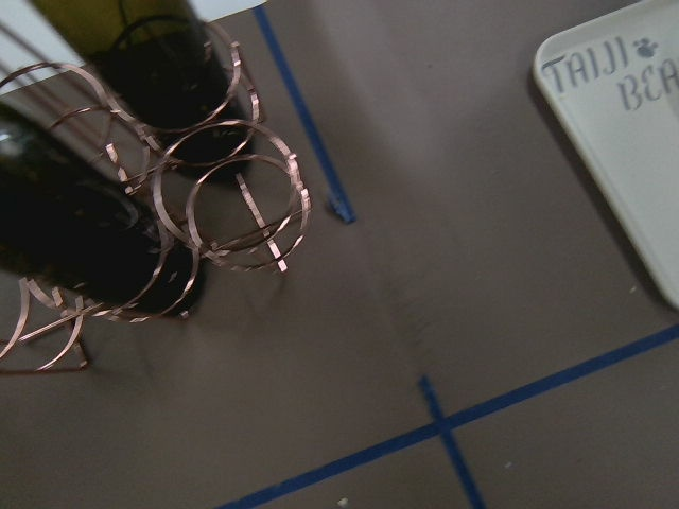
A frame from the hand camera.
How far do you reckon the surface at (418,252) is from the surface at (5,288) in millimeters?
~342 mm
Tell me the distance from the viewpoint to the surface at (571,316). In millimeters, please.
~392 mm
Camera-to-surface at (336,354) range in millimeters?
~391 mm
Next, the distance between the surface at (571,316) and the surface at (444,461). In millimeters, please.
~152 mm
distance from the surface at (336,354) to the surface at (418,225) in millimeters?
~125 mm
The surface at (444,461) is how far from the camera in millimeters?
~374 mm
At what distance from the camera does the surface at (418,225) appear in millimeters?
~409 mm
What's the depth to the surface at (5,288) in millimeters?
~407 mm
